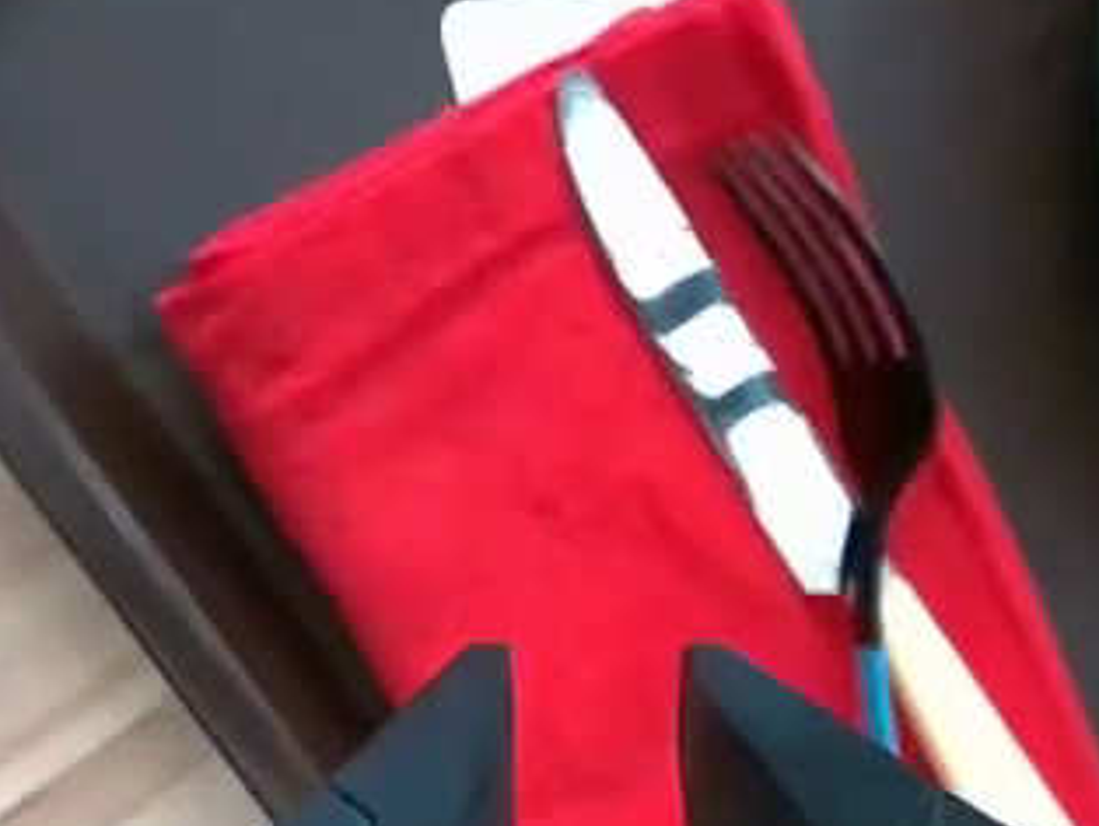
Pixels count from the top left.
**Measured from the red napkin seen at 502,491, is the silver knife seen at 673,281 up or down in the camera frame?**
up

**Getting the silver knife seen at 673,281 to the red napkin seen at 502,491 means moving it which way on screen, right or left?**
left

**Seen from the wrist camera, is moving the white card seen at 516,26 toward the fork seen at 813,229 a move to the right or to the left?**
right

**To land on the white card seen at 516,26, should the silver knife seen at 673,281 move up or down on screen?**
up

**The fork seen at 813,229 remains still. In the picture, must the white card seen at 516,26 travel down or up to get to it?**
down

